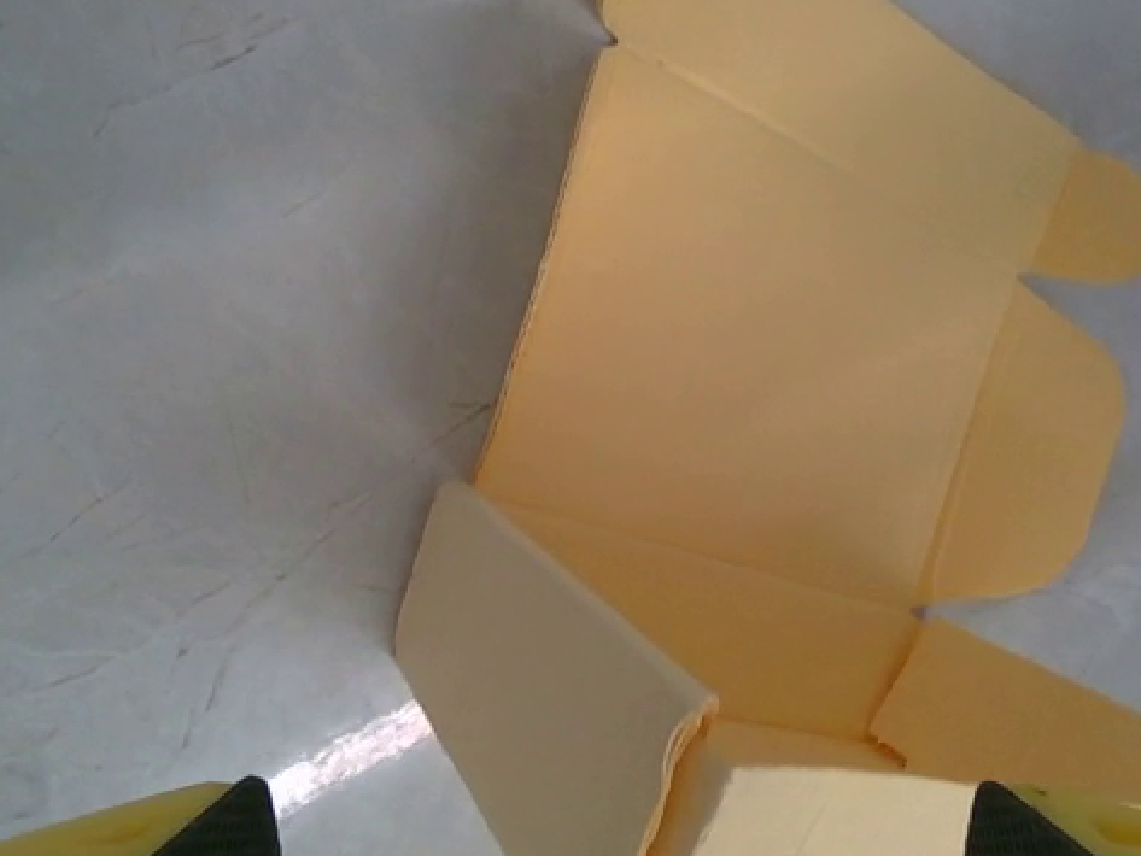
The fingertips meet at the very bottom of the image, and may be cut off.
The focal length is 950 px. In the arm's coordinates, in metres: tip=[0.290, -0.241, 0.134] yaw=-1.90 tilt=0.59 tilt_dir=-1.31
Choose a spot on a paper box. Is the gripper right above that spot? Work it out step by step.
Paper box: pixel (797, 413)
Spot straight below the gripper: (339, 582)
Error right in the image ≈ 0.116 m
Error up in the image ≈ 0.030 m
Image right, in the arm's axes = (cos(yaw), sin(yaw)) = (cos(-1.90), sin(-1.90)) = (-0.323, -0.946)
Image up, in the arm's axes = (-sin(yaw), cos(yaw)) = (0.946, -0.323)
Move = error right · image right + error up · image up = 0.116 · (-0.323, -0.946) + 0.030 · (0.946, -0.323) = (-0.009, -0.119) m
Target = tip + move = (0.290, -0.241) + (-0.009, -0.119) = (0.281, -0.360) m
Distance to move = √((-0.009)² + (-0.119)²) = 0.119 m
Lined up (within 0.02 m)? 0.119 ≥ 0.02, so no
